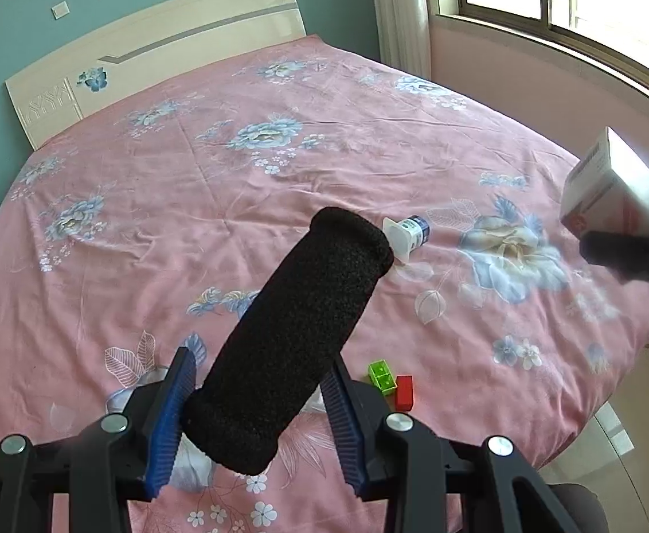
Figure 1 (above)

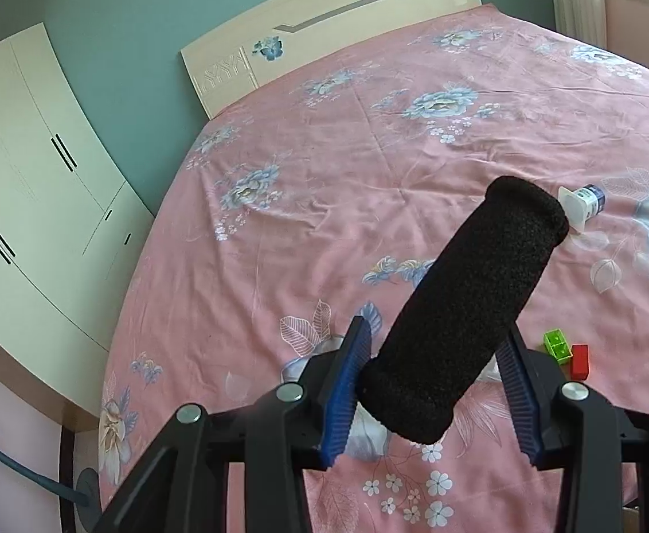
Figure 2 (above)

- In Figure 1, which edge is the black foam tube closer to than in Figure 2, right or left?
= left
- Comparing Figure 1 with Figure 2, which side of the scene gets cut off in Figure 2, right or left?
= right
